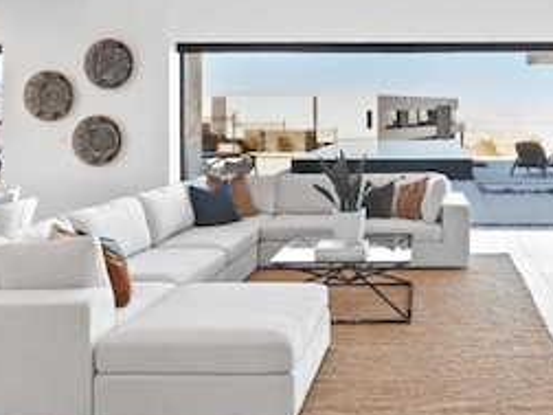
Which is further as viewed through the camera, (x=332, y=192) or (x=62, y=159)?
(x=62, y=159)

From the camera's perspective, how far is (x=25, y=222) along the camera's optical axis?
624 cm

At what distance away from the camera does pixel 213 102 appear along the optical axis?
8885 mm

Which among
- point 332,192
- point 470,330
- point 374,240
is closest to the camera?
point 470,330

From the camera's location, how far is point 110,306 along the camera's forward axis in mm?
3744

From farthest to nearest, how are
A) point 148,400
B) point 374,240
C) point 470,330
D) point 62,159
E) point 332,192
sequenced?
point 62,159, point 332,192, point 374,240, point 470,330, point 148,400

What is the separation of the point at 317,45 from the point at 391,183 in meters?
1.86

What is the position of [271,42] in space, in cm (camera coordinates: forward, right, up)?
(791, -5, 175)

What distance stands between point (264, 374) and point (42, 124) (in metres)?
5.78

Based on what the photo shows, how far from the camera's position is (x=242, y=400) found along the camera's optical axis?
3.37 m

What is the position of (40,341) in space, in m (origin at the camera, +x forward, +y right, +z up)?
(3.53, -0.97, -0.55)

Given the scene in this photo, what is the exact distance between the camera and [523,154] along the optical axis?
32.8ft

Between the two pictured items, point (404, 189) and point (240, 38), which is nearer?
point (404, 189)

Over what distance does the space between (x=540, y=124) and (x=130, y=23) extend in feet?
17.7

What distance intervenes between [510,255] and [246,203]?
2510mm

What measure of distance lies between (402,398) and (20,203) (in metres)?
3.72

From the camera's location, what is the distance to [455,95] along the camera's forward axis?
9.78 metres

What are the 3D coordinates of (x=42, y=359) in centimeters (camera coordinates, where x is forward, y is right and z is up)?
(355, -97, -63)

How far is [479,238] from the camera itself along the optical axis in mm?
7784

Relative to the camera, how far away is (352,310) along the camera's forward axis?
16.9 feet

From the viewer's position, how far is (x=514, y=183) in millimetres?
10384

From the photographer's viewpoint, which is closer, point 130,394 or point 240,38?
point 130,394

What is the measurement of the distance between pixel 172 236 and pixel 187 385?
2.96 meters
